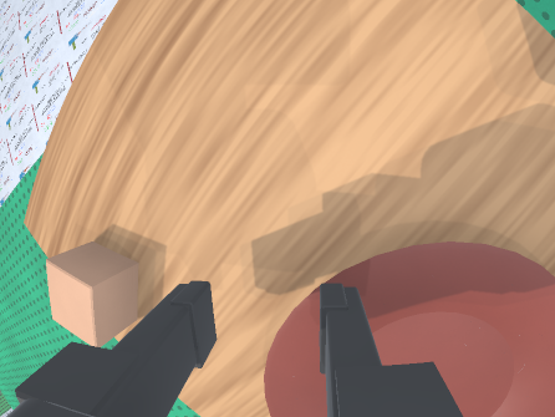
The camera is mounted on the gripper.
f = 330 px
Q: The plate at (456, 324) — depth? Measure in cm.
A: 12.4
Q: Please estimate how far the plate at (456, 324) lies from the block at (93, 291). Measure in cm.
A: 16.6
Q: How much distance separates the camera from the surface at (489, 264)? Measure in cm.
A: 10.7
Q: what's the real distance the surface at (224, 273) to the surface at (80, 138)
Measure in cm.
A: 11.8
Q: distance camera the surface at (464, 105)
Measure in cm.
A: 11.2
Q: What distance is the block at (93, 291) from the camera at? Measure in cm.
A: 13.8
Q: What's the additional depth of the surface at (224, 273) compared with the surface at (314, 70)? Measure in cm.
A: 2.9
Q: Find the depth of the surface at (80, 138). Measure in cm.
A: 17.2
